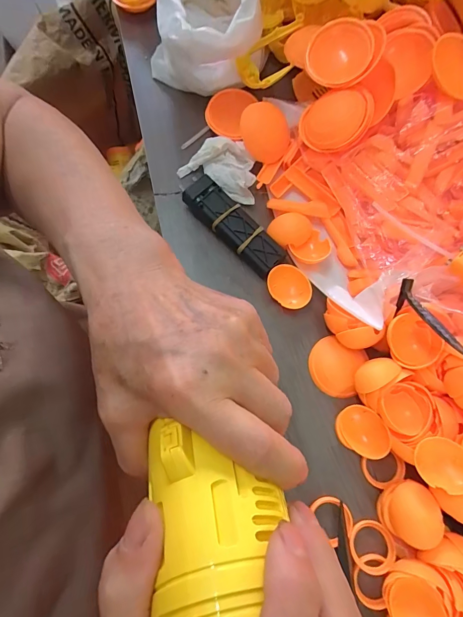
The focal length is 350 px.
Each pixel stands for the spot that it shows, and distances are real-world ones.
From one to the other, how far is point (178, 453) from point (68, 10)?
732mm

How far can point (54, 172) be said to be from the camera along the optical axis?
0.680 ft

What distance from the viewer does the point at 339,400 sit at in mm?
305

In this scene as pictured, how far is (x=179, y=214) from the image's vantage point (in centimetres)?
34.8

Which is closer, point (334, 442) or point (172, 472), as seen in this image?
point (172, 472)

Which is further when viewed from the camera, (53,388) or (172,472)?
(53,388)

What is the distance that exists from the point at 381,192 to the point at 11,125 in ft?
0.96

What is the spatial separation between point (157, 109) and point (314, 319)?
29.3 centimetres

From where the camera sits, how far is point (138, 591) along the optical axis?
4.62 inches

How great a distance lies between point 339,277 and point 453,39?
0.21m

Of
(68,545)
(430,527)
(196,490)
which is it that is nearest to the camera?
(196,490)

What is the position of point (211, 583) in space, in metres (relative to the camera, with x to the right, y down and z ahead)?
(-0.006, 0.087, 0.110)

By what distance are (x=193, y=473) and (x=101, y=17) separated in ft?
2.46

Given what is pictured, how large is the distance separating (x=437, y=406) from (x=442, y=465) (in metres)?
0.05

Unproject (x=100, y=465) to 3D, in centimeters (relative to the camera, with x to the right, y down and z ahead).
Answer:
(-6.9, 8.3, 18.2)

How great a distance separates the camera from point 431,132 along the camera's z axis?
0.986 feet

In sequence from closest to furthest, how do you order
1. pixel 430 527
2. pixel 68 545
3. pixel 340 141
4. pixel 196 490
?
pixel 196 490 → pixel 68 545 → pixel 430 527 → pixel 340 141

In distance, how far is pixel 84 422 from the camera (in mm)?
178

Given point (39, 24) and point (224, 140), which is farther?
point (39, 24)

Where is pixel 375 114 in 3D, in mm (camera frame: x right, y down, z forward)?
(126, -170, 303)

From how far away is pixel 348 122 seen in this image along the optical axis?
0.30 meters

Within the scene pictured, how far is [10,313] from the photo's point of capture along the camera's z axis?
176mm

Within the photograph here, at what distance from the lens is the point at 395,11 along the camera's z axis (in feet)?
1.03
